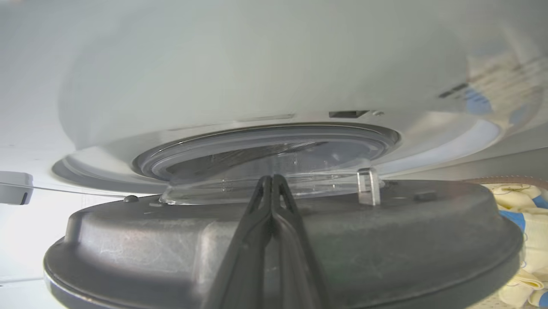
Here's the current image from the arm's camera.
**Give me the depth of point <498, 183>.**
12.2 inches.

